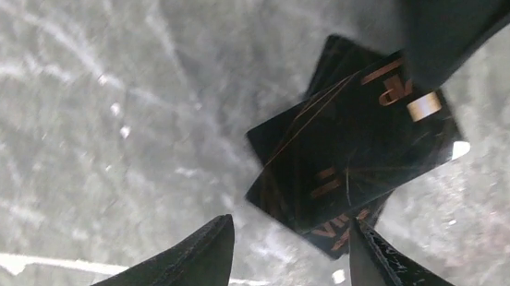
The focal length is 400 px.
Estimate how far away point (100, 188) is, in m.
0.19
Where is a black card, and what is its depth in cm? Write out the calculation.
Location: (371, 131)
Opposite edges: (249, 198), (441, 95)
Size in pixels = √((441 - 249)² + (198 - 95)²) = 218 px
Physical size ≈ 9.7 cm
Depth = focal length × physical size / size in pixels = 400 × 9.7 / 218 = 17.8 cm
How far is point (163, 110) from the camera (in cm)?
17.8
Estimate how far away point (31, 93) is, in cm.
17.6
